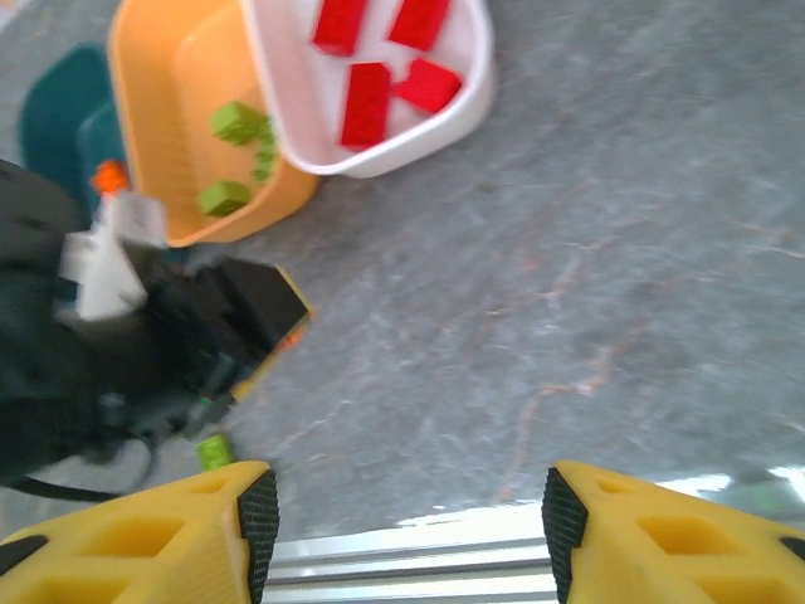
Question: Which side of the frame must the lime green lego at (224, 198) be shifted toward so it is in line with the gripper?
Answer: Right

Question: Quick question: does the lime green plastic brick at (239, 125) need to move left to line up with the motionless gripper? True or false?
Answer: False

